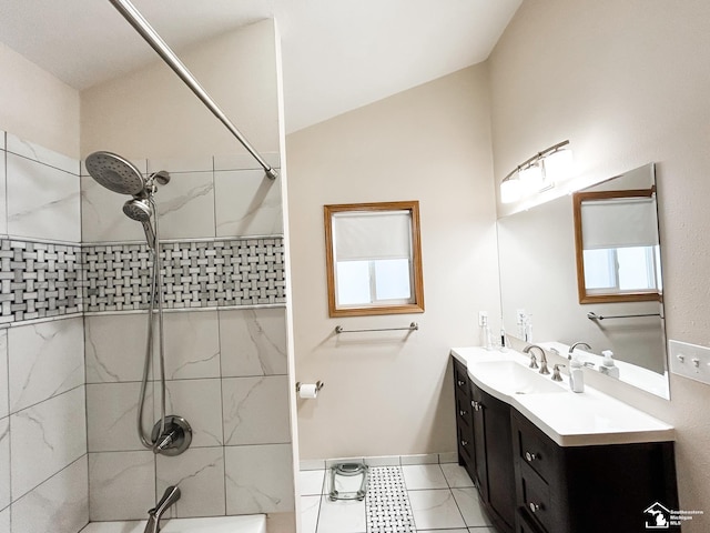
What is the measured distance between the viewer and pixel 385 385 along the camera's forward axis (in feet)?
8.96

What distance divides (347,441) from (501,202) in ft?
7.29

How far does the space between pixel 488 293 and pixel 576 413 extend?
141 centimetres

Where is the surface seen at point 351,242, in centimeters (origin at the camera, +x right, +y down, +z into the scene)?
(-3, -19, 281)

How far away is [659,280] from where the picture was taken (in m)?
1.29

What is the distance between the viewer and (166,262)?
1.49m

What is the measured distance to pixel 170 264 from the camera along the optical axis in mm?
1488

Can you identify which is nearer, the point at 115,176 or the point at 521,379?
the point at 115,176

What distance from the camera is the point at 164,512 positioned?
143 cm

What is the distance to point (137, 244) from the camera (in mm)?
1490

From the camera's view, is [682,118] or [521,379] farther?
[521,379]

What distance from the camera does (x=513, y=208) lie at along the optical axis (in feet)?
8.34

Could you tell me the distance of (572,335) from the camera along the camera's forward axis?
73.2 inches

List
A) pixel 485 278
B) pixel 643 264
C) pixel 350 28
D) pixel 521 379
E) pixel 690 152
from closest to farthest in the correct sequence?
1. pixel 690 152
2. pixel 643 264
3. pixel 350 28
4. pixel 521 379
5. pixel 485 278

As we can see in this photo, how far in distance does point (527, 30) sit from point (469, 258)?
1.56 meters

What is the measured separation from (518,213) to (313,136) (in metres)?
1.68

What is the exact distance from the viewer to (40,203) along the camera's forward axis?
1.31 metres

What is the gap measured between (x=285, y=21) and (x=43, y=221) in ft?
4.34

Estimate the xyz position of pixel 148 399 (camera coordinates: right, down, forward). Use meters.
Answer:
(-0.88, 0.56, 1.46)

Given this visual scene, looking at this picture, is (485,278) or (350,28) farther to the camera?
(485,278)

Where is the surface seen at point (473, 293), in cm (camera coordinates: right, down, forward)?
(95, 22, 277)

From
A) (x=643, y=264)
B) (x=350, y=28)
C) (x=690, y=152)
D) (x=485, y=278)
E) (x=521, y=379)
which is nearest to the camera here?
(x=690, y=152)

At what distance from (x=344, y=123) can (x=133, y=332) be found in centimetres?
213
